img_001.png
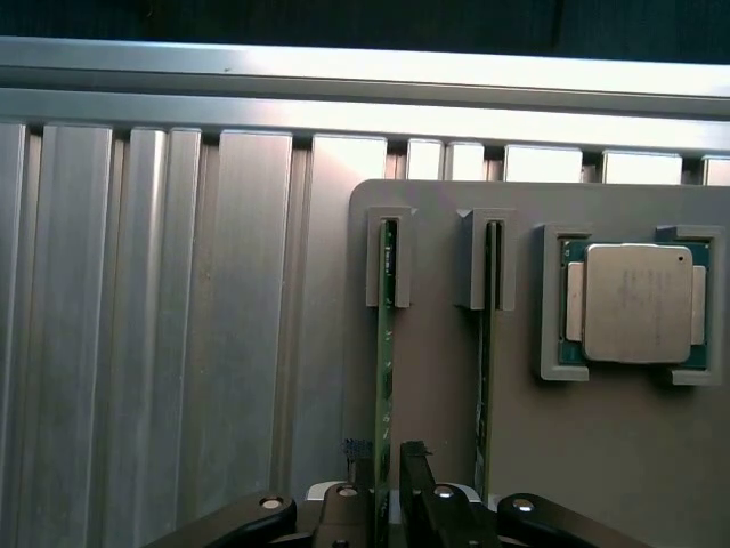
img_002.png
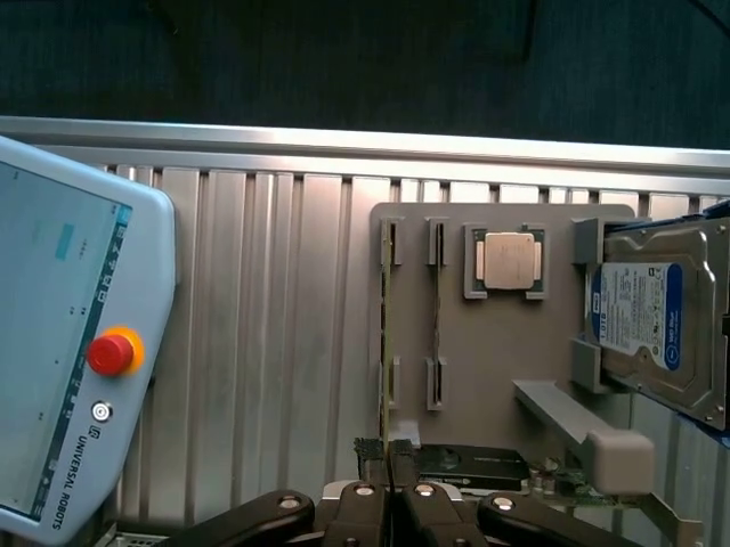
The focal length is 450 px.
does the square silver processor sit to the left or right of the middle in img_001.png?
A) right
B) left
A) right
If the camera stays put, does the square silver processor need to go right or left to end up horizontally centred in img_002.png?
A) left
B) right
A) left
